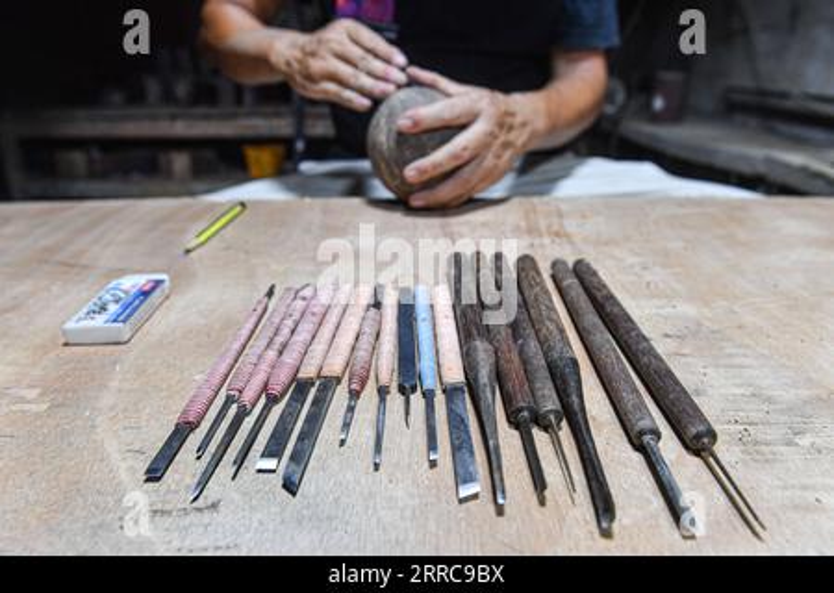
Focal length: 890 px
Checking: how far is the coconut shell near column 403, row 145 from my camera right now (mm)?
776 mm from the camera.
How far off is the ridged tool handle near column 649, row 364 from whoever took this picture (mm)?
The ridged tool handle near column 649, row 364 sits about 517 mm away.
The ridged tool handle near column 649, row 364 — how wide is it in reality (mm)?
17 mm
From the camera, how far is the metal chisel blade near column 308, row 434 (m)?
That's 0.476 m.
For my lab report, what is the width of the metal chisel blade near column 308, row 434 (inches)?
About 0.4 in across.
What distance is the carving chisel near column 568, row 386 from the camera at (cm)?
I'd estimate 49.4 cm.
